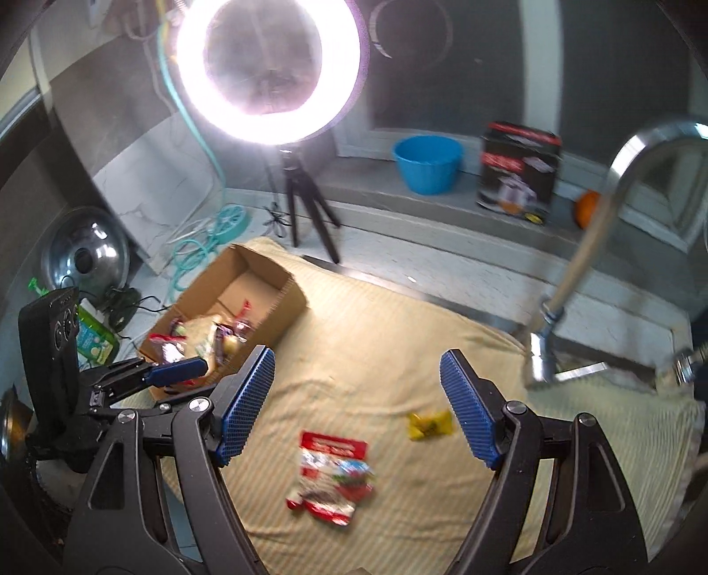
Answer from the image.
(1) Which of the cloth @ column 376, row 354 and the small wrapper @ column 429, row 424 is at the greater distance from the camera? Tell me briefly.
Solution: It would be the cloth.
(2) Say which is nearer to the lens: the pouch @ column 331, row 479 or the box @ column 282, row 305. Tell me briefly.
Solution: The pouch, it seems.
(3) Please give distance of the box @ column 282, row 305 from the cloth @ column 376, row 354. Tell me briefly.
Solution: It comes to 131 millimetres.
(4) How far away from the viewer does the spot at pixel column 298, row 124 sit? Tell me briefly.
Solution: 300 millimetres or so.
